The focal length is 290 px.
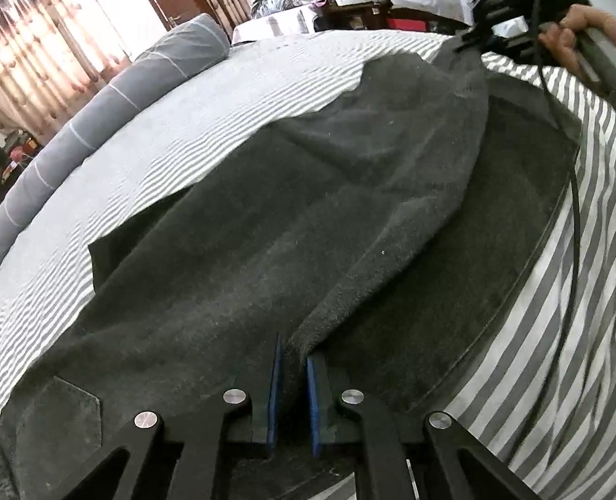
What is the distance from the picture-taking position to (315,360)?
0.325ft

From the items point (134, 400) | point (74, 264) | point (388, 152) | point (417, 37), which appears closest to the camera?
point (134, 400)

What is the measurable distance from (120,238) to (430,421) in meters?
0.243

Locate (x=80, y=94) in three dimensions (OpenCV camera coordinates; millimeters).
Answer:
(-2432, -1767, 2066)

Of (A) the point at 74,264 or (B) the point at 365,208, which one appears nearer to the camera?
(B) the point at 365,208

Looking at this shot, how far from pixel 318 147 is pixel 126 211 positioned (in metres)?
0.238

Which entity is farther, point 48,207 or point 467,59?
point 48,207

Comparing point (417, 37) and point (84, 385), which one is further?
point (417, 37)

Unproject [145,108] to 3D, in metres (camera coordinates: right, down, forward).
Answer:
(-0.532, -0.487, 0.772)

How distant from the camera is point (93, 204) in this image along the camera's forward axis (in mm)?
363

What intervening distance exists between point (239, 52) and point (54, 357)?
1.085 metres

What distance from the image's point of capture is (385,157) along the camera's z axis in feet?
0.596

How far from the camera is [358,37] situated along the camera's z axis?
51.6 cm

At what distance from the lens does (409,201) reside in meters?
0.154

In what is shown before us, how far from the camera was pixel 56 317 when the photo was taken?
8.43 inches

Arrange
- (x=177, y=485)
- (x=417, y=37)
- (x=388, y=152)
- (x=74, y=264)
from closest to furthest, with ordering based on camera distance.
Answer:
(x=177, y=485) < (x=388, y=152) < (x=74, y=264) < (x=417, y=37)

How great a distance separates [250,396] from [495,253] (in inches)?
5.19

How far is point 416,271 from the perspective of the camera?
0.130m

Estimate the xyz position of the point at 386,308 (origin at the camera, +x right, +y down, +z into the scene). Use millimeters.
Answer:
(35, 26, 123)

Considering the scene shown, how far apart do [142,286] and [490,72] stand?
0.420 m

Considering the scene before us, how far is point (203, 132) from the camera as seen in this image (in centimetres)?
35.7

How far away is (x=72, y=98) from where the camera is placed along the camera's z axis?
6.631 ft

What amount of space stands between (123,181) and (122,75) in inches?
27.60
